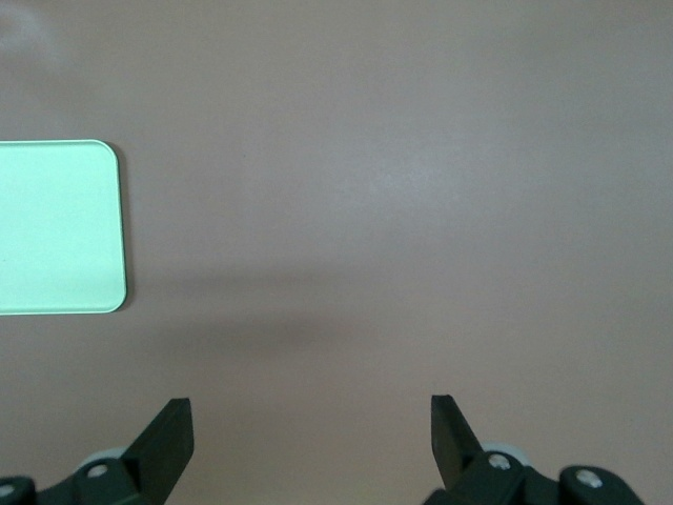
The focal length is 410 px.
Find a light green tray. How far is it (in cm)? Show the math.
Location: (61, 242)
Edge pixels: (59, 141), (63, 313)
Size in pixels = √((63 − 59)² + (313 − 141)²) = 172 px
True size ≈ 26.6 cm
Depth = focal length × true size / size in pixels = 410 × 26.6 / 172 = 63.4 cm
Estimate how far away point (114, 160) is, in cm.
61.5
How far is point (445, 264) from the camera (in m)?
0.633
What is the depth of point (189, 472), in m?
0.669
